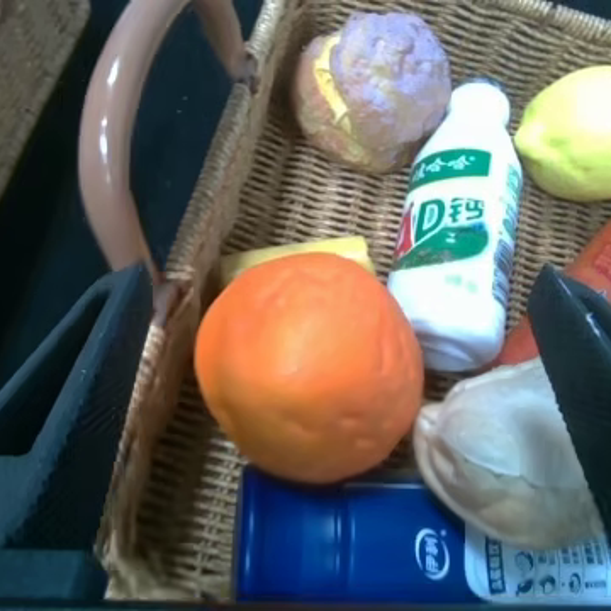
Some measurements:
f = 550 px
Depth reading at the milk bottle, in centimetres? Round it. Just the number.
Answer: 23
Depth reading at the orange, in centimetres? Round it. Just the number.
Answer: 16
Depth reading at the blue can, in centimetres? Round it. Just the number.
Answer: 17
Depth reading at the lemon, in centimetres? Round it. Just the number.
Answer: 26
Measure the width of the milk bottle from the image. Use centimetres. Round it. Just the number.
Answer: 5
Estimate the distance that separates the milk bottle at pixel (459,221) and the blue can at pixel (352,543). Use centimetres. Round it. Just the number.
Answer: 13
